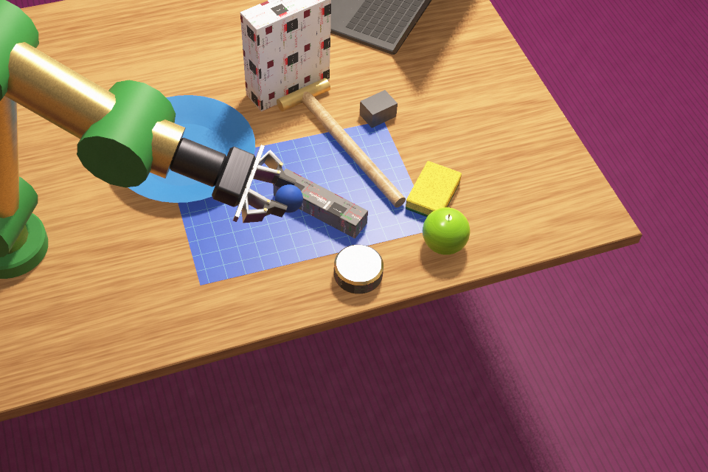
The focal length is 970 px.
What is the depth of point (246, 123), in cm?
185.1
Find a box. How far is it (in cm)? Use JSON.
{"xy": [285, 48], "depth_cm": 181.7}
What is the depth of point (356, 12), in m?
2.072
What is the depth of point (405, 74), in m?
1.983
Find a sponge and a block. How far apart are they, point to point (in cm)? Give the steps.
Sponge: at (433, 189), depth: about 176.6 cm
Block: at (378, 108), depth: about 186.9 cm
Gap in the image plane: about 18.7 cm
Depth gap = 186.9 - 176.6 = 10.3 cm
Distance = sqrt(gap in the image plane^2 + depth gap^2) = sqrt(18.7^2 + 10.3^2) = 21.3 cm
